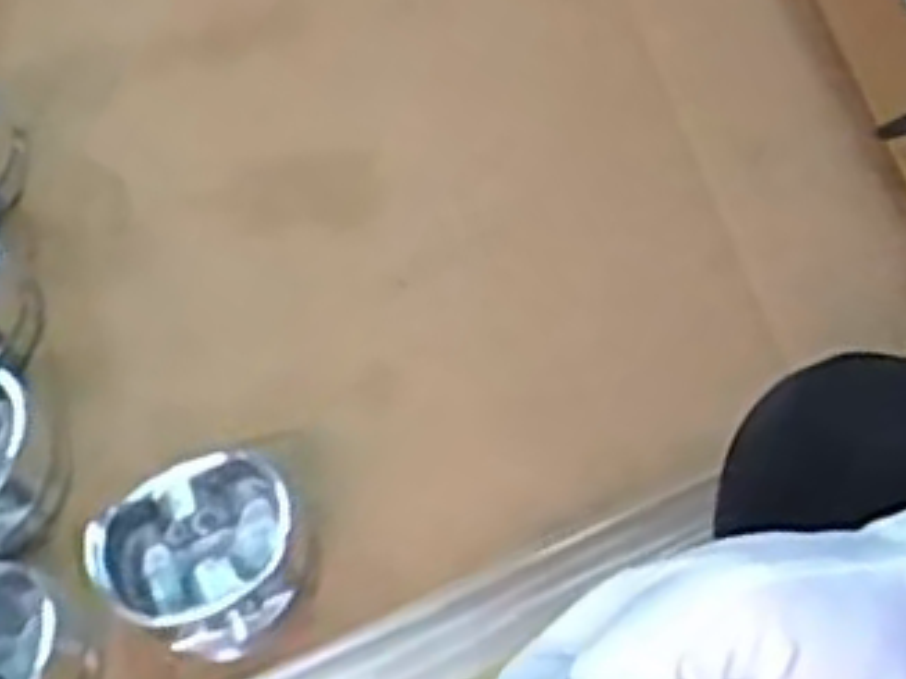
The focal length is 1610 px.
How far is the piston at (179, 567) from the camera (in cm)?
63.8
